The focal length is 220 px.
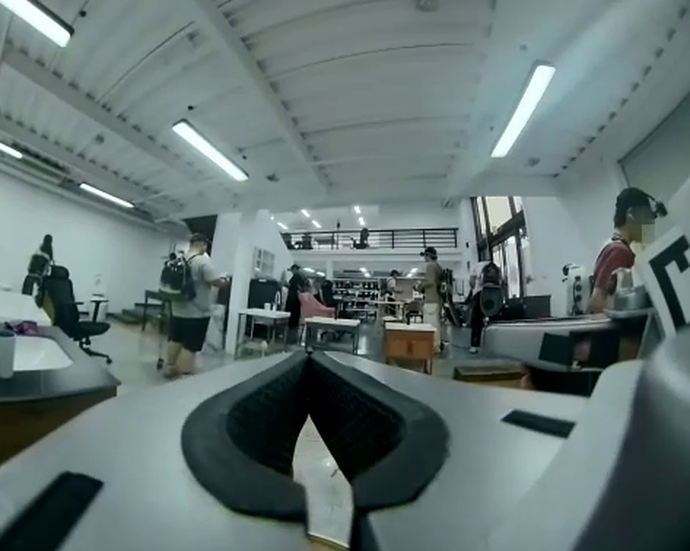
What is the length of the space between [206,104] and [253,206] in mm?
2187

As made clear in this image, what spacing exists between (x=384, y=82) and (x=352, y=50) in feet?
1.356

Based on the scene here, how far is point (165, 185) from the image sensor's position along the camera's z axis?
3.009 meters

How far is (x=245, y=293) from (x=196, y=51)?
132.94 inches

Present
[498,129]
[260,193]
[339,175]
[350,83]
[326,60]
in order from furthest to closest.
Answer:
[260,193] → [339,175] → [498,129] → [350,83] → [326,60]

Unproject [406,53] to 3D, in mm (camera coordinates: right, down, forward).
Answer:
(540, -1623, 1168)

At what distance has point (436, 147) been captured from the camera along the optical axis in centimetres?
234.3

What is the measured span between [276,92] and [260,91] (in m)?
0.288

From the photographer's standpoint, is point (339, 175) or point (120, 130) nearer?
point (120, 130)

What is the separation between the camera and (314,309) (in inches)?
142.51

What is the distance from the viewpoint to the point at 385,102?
1699 millimetres

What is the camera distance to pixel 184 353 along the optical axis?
1.957 m

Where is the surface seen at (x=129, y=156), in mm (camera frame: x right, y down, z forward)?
(-3169, -1704, 2023)

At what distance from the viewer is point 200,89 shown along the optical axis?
131.1 centimetres

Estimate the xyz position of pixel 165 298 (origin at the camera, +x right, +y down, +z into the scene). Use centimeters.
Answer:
(-177.2, 28.3, 178.5)

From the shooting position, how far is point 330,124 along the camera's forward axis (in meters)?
2.001

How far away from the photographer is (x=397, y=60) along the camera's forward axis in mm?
1238

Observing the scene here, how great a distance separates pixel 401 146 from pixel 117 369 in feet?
13.826

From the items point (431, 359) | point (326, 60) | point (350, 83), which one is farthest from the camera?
point (431, 359)

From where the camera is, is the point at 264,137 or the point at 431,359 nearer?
the point at 264,137

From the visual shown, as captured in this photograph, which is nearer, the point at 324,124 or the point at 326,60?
the point at 326,60

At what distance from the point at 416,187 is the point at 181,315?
3568 mm

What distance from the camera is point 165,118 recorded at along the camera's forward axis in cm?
155.2
